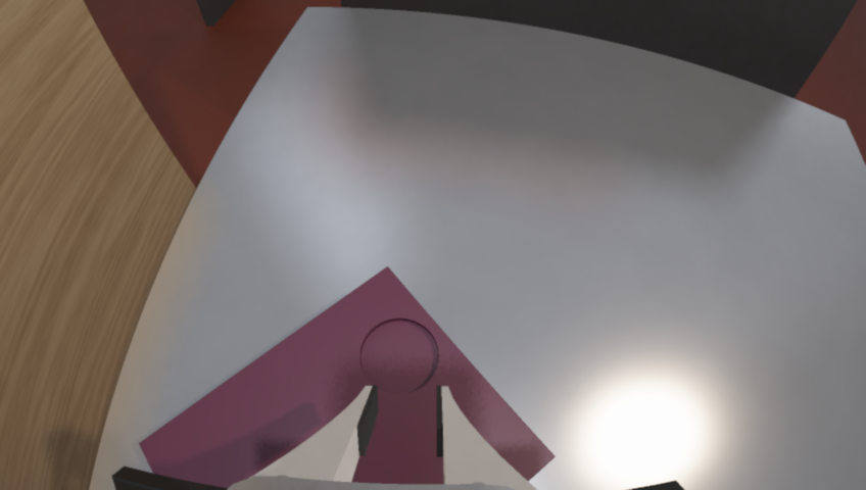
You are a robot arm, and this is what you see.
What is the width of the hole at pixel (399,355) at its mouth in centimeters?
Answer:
3.6
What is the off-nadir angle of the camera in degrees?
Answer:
29
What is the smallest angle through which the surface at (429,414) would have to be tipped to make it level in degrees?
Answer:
0
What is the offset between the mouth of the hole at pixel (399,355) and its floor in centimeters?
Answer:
0.4
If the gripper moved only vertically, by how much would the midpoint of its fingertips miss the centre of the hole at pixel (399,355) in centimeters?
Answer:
2.8
